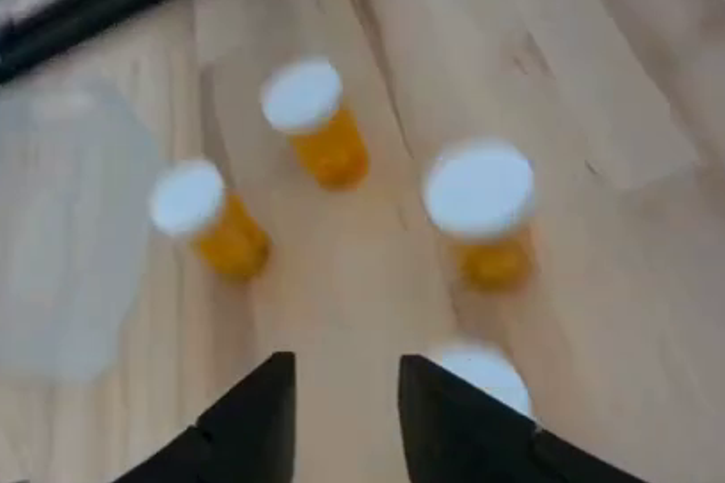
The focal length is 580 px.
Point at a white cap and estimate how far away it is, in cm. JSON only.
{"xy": [480, 192], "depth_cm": 24.3}
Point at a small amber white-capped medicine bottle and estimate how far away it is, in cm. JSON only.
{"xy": [199, 215], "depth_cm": 30.4}
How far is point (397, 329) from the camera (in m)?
0.30
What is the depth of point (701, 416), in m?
0.23
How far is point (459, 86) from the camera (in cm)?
35.9
